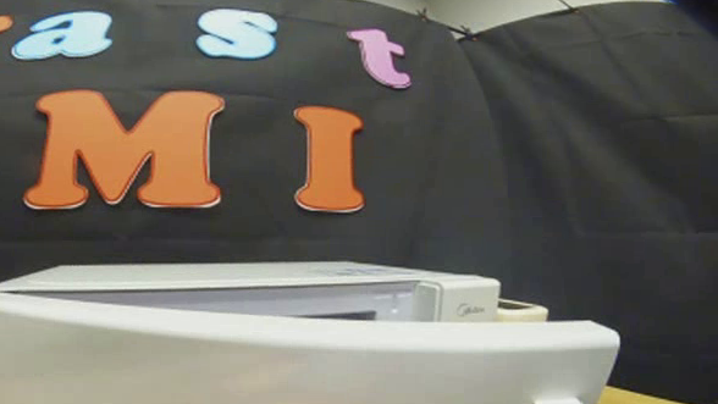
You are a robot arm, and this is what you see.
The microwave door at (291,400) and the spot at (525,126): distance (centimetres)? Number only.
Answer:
115.8
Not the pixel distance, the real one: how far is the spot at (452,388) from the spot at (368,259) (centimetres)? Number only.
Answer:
67.4
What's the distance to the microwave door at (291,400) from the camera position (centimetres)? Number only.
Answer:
14.0
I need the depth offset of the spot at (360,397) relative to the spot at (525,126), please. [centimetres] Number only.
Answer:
-95.5
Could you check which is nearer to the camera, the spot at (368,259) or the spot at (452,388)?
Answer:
spot at (452,388)
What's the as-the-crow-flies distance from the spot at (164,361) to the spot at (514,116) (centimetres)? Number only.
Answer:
121.0
